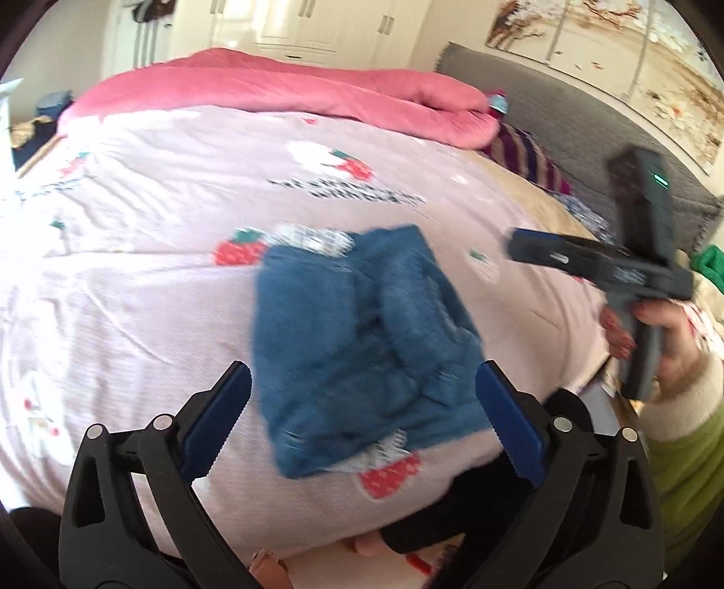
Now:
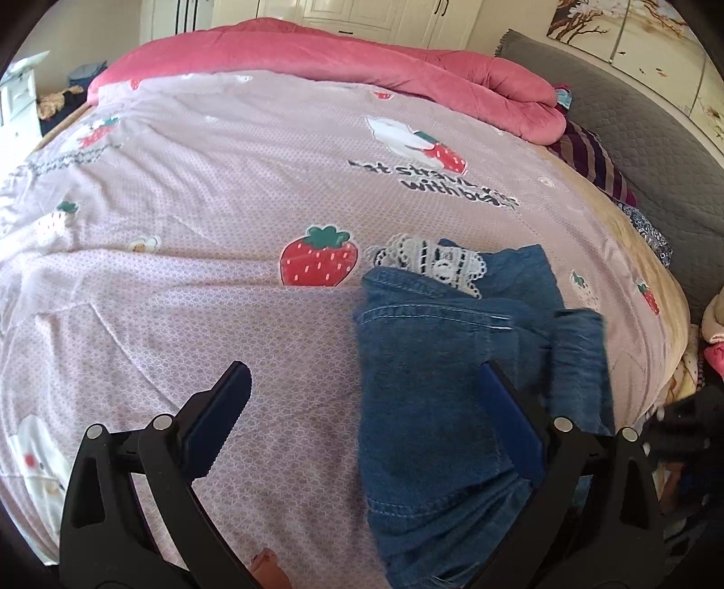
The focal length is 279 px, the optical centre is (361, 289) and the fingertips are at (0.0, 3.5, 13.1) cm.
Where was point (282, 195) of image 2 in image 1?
[216, 209]
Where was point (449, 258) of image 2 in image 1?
[318, 236]
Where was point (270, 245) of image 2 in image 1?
[208, 243]
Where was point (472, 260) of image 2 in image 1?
[342, 238]
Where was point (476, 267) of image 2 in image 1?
[346, 243]
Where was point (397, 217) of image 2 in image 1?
[302, 218]
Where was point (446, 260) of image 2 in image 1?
[315, 237]
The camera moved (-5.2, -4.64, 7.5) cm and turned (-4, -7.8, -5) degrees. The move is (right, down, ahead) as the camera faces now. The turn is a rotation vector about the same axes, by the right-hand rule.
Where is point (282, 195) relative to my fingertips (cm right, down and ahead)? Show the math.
In image 1: (216, 209)
Lens distortion: too large to triangulate
Estimated depth ≈ 23.7 cm
Right of the camera ≈ -7.2 cm
Down from the camera ≈ -8.5 cm
From the fingertips = (right, down, depth) − fingertips = (-7.2, -8.5, 23.7) − (0.0, 3.5, 13.1) = (-7.2, -12.0, 10.6) cm
Would closing now pinch that exact spot? no
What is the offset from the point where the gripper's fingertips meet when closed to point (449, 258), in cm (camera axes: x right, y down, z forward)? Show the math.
In image 1: (318, 236)
Lens distortion: small
Corrected for the turn = (318, 236) rotated by (4, 7.8, 5) degrees = (362, 214)
Parallax in x = 362 − 449 = -87 px
Pixels from centre = 362 − 361 = 1 px
Depth = (focal length × move right − pixels from centre × move ahead) / parallax = (279 × (-5.2) − 1 × 7.5) / (-87) = (-1450.8 − 7.5) / (-87) = -1458.3 / (-87) = 16.8 cm
Right of the camera ≈ 5.5 cm
Down from the camera ≈ -1.9 cm
From the fingertips = (right, down, depth) − fingertips = (5.5, -1.9, 16.8) − (0.0, 3.5, 13.1) = (5.5, -5.4, 3.7) cm
Would closing now pinch that exact spot? no
